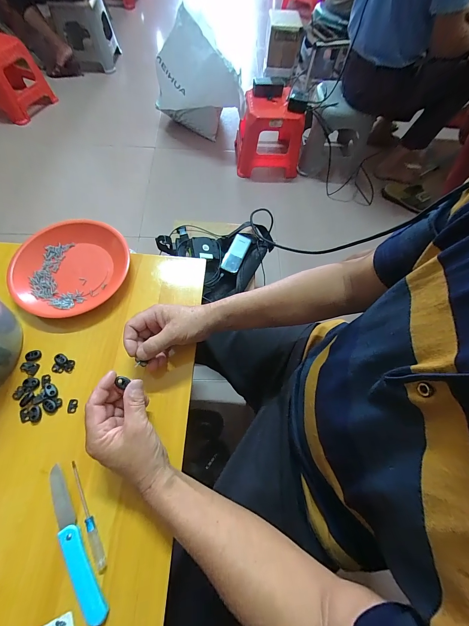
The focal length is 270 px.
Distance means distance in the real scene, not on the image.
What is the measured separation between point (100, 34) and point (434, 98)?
71.36 inches

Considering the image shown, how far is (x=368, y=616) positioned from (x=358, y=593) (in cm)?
3.9

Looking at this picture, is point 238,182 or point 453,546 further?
point 238,182

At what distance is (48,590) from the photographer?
31.1 cm

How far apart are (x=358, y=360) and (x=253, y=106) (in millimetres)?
1338

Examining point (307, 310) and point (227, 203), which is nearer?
point (307, 310)

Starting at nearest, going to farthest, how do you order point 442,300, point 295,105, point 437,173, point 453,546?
point 453,546
point 442,300
point 295,105
point 437,173

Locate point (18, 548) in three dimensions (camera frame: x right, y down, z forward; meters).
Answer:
(-0.256, 0.277, 0.321)

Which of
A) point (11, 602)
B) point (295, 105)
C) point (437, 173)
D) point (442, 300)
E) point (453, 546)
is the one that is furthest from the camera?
point (437, 173)

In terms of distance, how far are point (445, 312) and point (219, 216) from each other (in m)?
1.455

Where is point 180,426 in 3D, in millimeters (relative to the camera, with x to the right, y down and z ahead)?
(-78, 162, 389)

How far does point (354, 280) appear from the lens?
1.272ft

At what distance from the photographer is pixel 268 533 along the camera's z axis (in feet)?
1.055

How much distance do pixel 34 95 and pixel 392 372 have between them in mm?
2238

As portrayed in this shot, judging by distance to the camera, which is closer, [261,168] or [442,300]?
[442,300]

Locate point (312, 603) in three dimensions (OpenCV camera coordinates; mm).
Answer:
(73, 270, 262)

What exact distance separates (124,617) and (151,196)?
1.425m

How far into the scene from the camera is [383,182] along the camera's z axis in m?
1.422

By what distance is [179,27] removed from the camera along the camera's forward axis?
0.979 meters

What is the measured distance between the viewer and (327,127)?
3.910 ft

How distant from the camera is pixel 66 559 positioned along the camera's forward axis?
320 mm

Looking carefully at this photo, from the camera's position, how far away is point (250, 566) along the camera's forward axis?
0.930ft

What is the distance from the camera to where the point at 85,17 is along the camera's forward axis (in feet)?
4.464
